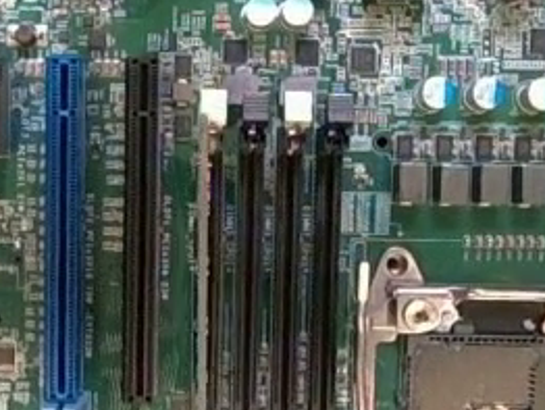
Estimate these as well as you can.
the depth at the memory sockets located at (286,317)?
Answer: 8.5 inches.
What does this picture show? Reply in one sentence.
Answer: It shows a close-up of a green computer motherboard with memory slots, expansion slots and part of a processor socket.
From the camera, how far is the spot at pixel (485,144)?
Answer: 8.9 inches.
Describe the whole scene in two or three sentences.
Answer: A green circuit board fills the view, with a blue expansion slot and a black one running vertically on the left. Beside them are vertical memory slots with white and dark latches at the top, and one of them seems to hold a memory module. On the right are round silver capacitors, a row of grey square components and part of a metal-framed processor socket.
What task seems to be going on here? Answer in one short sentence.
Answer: Memory seems to be being installed in or removed from a computer motherboard.
